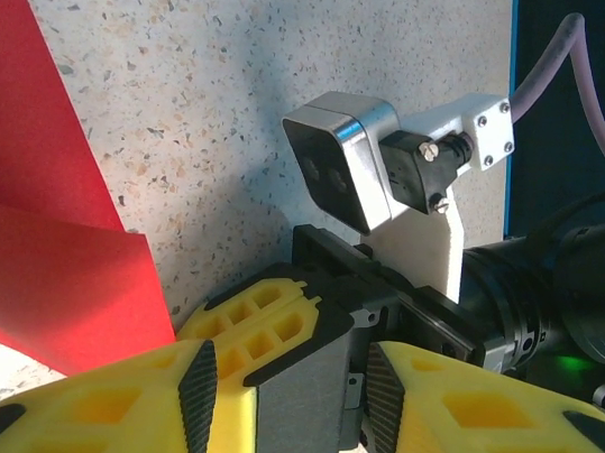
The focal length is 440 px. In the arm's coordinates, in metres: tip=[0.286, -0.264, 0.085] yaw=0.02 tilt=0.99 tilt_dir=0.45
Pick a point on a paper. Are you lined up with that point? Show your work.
Paper: pixel (18, 214)
Going straight down, the gripper lands at: (109, 295)
Gap right in the image ~ -0.025 m
Gap up in the image ~ 0.029 m
Image right, in the arm's axes = (cos(yaw), sin(yaw)) = (cos(0.02), sin(0.02)) = (1.000, 0.020)
Image up, in the arm's axes = (-sin(yaw), cos(yaw)) = (-0.020, 1.000)
Move = gap right * image right + gap up * image up = -0.025 * (1.000, 0.020) + 0.029 * (-0.020, 1.000) = (-0.026, 0.029) m
Target = tip + move = (0.286, -0.264) + (-0.026, 0.029) = (0.260, -0.235) m
Distance to move = sqrt((-0.026)**2 + 0.029**2) = 0.039 m
Lined up (within 0.02 m)? 0.039 >= 0.02, so no
